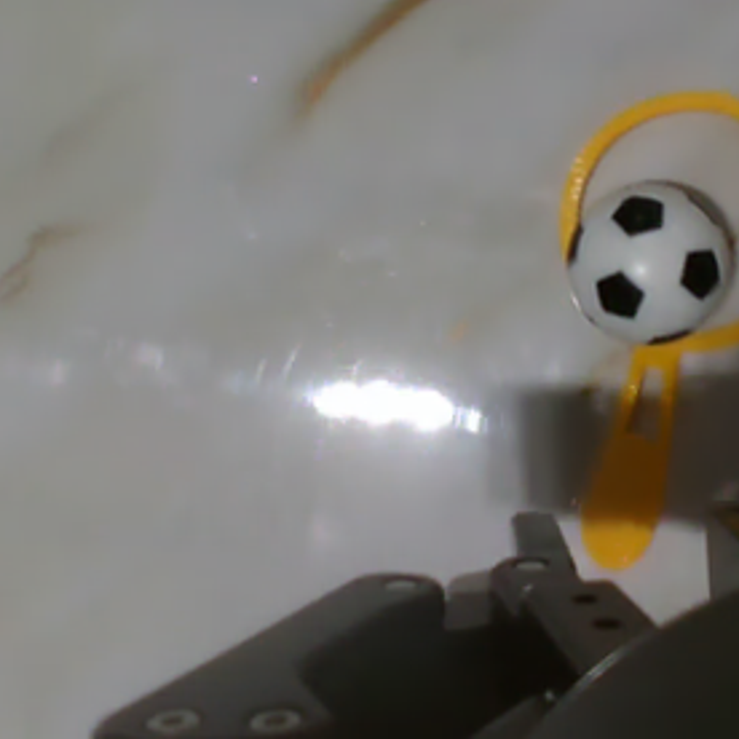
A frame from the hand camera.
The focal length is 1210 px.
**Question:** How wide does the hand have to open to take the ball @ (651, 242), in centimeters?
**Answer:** 3.4 centimeters.

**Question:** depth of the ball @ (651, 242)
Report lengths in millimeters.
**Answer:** 252 millimeters.

